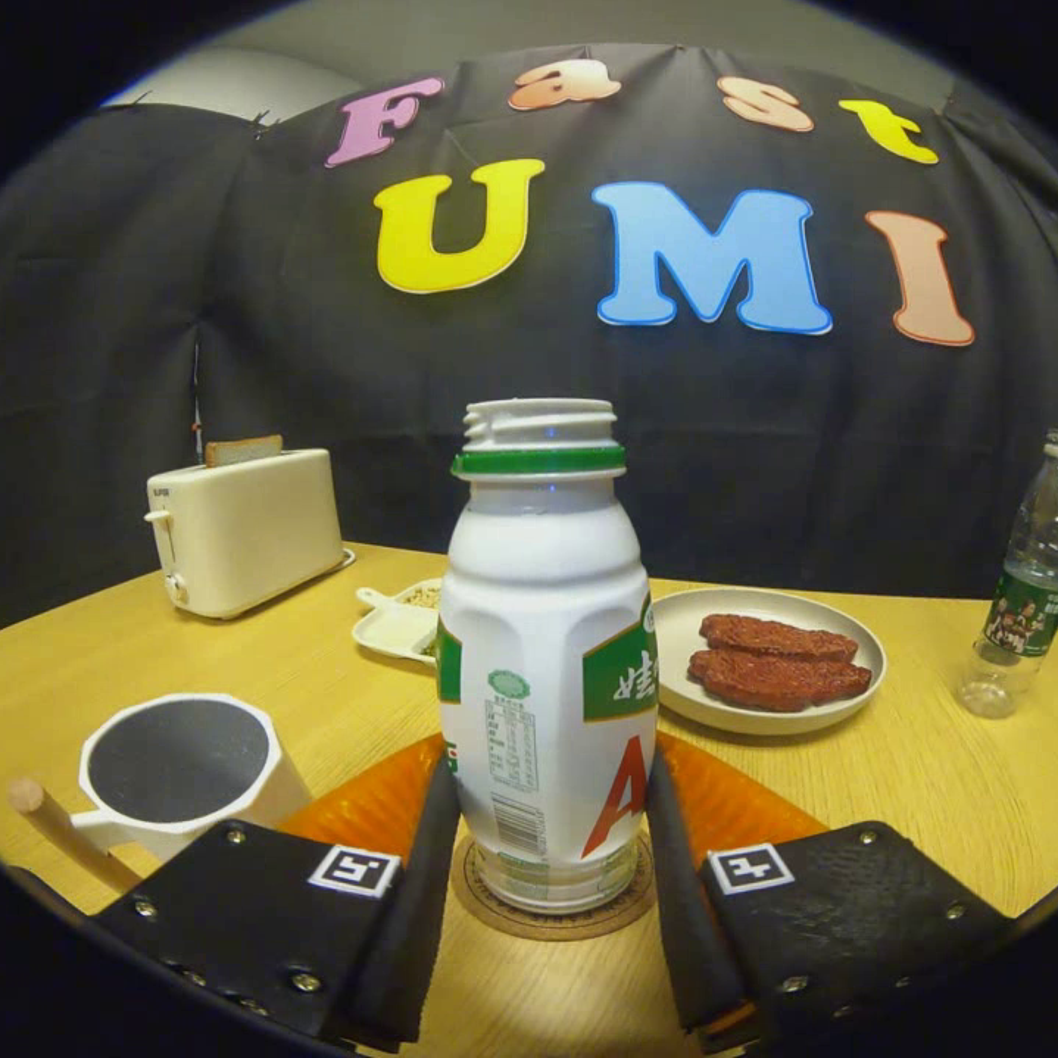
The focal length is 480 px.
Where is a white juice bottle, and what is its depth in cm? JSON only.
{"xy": [548, 648], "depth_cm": 9.0}
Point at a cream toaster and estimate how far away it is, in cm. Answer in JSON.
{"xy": [246, 529], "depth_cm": 46.9}
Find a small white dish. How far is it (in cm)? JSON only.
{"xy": [400, 626], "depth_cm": 42.8}
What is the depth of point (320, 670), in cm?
36.2
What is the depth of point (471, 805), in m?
0.109
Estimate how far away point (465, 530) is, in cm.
10.1
